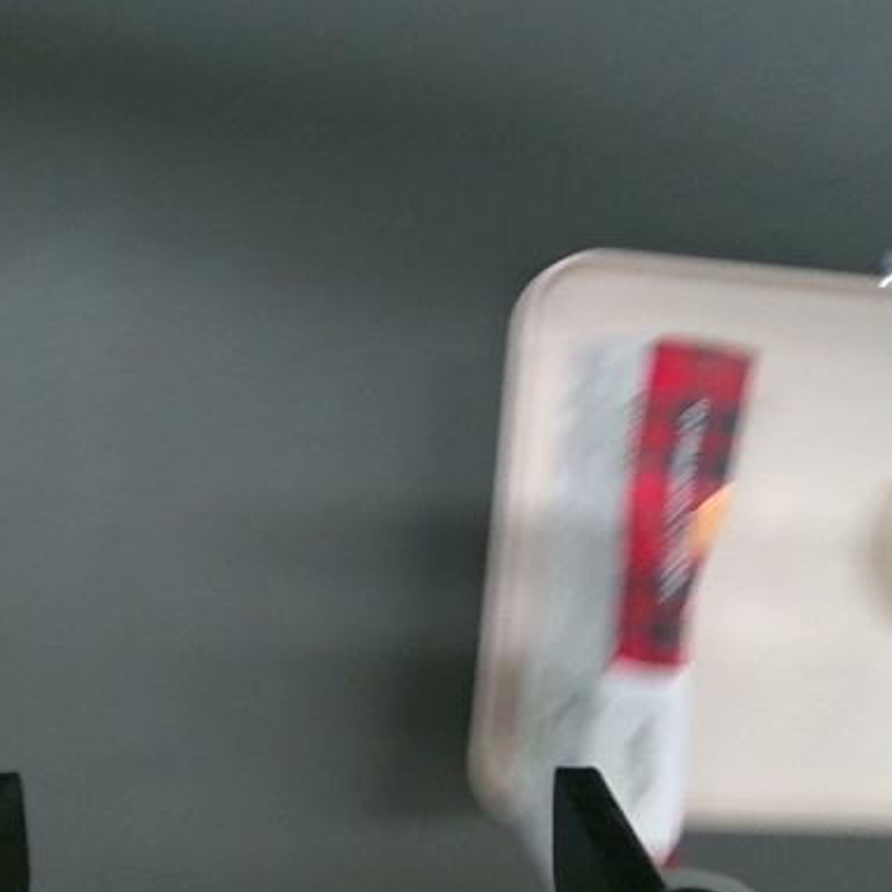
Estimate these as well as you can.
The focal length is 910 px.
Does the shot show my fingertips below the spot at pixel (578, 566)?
Yes.

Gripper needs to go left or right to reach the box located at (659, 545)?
right

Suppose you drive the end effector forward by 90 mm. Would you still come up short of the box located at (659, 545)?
Yes.

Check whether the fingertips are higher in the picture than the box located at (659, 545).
No.

